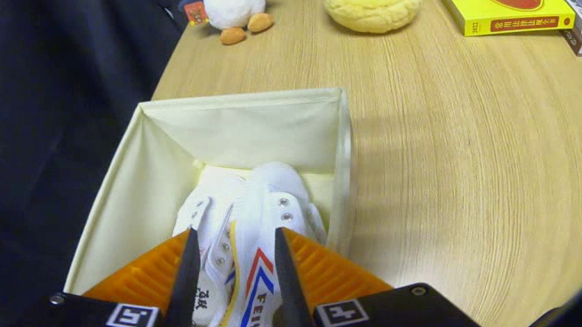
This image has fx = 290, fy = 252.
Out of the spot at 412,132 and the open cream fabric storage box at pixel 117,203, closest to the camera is the open cream fabric storage box at pixel 117,203.
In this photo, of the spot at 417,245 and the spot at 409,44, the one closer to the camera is the spot at 417,245.
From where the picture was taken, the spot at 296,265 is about 0.12 metres away.
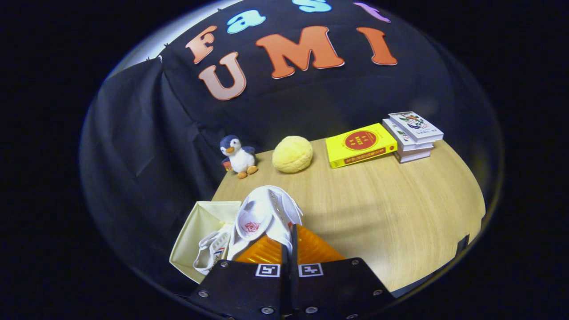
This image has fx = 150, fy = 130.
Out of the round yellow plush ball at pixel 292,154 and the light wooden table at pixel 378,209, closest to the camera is the light wooden table.
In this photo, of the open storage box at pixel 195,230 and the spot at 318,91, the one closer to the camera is the open storage box at pixel 195,230.
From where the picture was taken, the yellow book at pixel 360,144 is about 0.50 metres away.
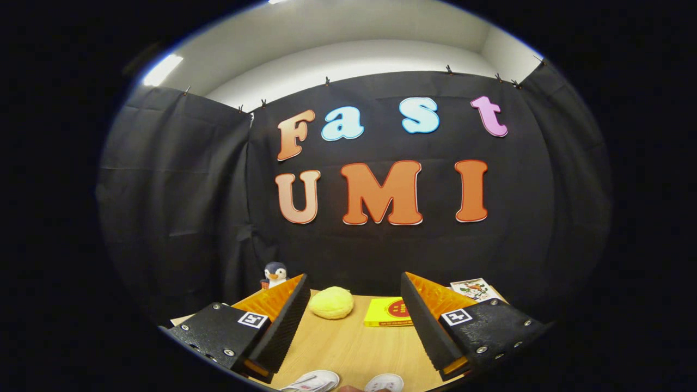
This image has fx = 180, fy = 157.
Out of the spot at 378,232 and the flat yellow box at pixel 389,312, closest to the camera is the flat yellow box at pixel 389,312.
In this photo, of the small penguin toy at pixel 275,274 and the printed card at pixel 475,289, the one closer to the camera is the printed card.
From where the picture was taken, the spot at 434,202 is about 0.70 metres away.
